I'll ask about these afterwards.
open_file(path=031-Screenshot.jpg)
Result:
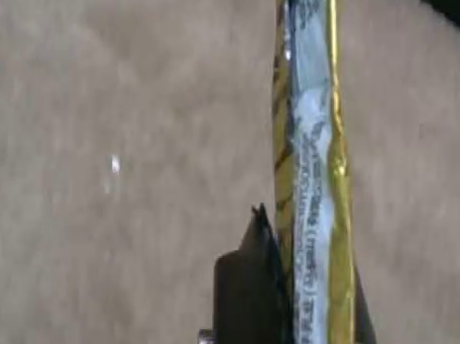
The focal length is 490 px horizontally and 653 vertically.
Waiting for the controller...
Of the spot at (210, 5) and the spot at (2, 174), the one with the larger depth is the spot at (210, 5).
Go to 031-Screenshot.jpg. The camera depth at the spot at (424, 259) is 16.3 inches.
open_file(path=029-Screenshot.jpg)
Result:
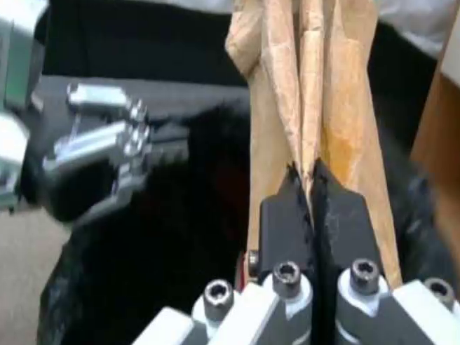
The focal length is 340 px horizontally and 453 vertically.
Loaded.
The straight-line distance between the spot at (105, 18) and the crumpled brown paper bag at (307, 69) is 23.8 inches.
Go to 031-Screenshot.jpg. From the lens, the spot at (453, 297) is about 15.6 inches away.
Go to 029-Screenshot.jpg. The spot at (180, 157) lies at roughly 9.6 inches from the camera.
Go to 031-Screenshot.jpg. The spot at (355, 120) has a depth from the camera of 19.8 inches.
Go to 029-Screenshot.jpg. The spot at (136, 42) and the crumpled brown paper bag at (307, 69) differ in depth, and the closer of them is the crumpled brown paper bag at (307, 69).
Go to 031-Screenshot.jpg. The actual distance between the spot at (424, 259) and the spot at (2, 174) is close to 14.0 inches.
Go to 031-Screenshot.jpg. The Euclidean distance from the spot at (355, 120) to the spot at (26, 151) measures 12.4 inches.
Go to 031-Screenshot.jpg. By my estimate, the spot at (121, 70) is 18.9 inches from the camera.
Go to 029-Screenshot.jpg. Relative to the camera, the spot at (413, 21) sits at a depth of 26.0 inches.
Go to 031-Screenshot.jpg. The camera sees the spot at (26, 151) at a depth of 15.8 inches.
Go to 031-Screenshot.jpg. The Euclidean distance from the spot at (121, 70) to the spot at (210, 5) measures 5.6 inches.
